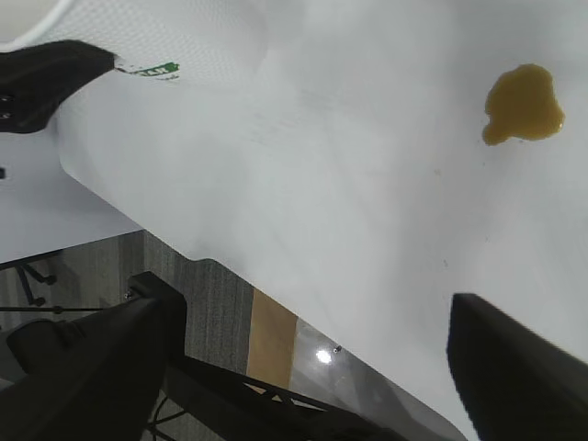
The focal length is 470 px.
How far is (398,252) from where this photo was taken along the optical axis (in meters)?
0.37

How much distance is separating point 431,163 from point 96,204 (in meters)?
0.61

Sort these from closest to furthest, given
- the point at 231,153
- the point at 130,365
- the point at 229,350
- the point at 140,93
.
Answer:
the point at 130,365
the point at 231,153
the point at 140,93
the point at 229,350

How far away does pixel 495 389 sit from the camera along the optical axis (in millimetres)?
98

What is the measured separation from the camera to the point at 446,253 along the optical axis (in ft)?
1.12

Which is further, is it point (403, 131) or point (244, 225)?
point (244, 225)

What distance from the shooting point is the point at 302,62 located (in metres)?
0.40

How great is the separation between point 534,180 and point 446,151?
2.35 inches

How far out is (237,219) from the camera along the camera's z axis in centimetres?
47.7

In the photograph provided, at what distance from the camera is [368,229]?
381 millimetres

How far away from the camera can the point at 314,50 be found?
38.7 cm

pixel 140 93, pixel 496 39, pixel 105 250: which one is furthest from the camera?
pixel 105 250

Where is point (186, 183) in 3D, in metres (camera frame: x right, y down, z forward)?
(-0.123, -0.030, 0.521)

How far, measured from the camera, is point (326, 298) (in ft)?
1.38

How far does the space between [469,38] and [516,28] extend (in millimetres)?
28

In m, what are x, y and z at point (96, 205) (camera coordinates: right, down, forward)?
(-0.327, -0.008, 0.775)

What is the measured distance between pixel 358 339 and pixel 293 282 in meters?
0.08

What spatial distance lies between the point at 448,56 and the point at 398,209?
0.11 m

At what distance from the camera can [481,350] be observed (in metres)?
0.10

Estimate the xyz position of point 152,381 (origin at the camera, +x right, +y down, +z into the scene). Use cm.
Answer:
(-3.4, 4.1, 11.4)

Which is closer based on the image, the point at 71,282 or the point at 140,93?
the point at 140,93

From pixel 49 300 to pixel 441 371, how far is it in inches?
120.08

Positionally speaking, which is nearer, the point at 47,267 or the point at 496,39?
the point at 496,39
